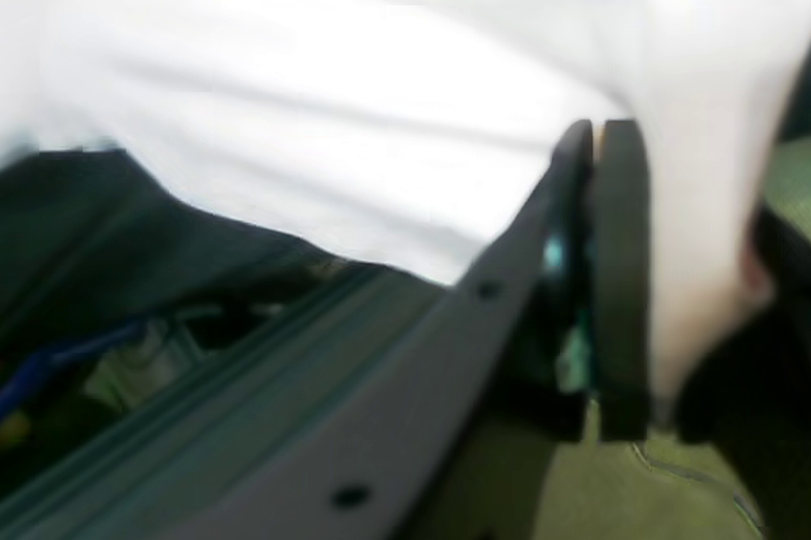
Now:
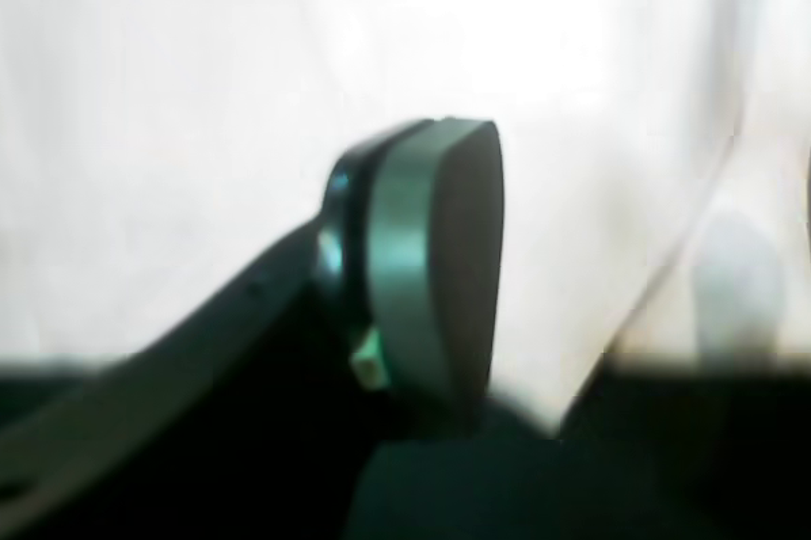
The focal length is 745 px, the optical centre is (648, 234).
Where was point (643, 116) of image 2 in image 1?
out of view
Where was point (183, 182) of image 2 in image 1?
out of view
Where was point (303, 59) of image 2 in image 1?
out of view
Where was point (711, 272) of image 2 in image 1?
out of view
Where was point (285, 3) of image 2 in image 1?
out of view
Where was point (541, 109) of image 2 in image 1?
out of view
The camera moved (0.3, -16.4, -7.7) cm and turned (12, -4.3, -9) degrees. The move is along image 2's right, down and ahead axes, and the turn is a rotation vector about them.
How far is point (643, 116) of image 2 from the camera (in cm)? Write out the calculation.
Same point in image 1: out of view, so can't triangulate
Estimated depth ~ 23.4 cm
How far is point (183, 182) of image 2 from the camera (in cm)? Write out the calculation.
Same point in image 1: out of view, so can't triangulate
Estimated depth ~ 29.6 cm
